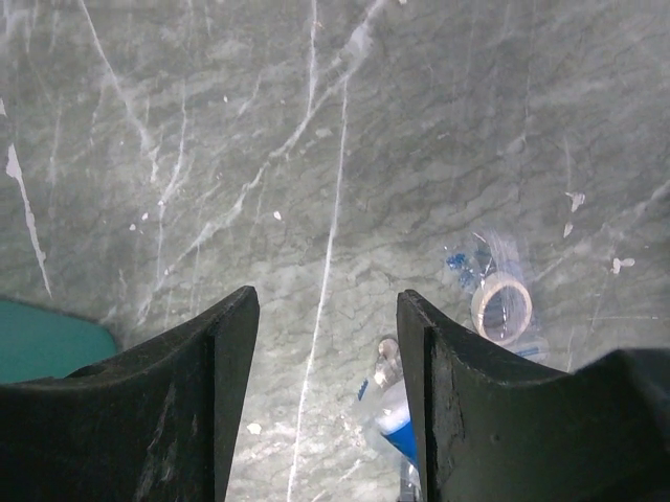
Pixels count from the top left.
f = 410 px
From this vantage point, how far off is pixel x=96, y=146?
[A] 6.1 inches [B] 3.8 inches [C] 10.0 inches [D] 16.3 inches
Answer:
C
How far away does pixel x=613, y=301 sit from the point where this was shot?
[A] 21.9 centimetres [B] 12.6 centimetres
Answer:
A
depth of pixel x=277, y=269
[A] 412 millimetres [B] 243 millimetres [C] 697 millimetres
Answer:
B
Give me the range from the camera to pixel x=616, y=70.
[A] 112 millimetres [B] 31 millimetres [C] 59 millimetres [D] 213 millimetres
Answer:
D
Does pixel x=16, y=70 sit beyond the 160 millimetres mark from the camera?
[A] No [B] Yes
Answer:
B
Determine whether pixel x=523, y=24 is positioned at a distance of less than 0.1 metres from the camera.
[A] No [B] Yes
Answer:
A
